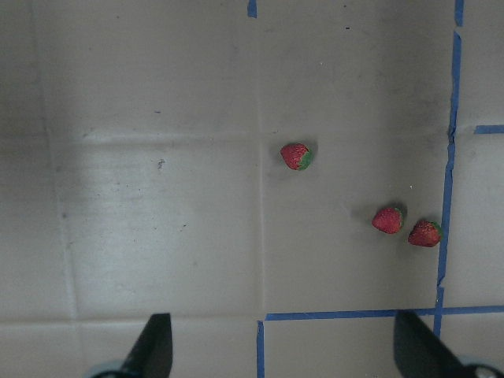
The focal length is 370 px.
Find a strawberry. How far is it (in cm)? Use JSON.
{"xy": [426, 234], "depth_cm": 45.0}
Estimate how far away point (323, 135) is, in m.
0.444
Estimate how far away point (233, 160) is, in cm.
44.8
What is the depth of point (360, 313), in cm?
49.2
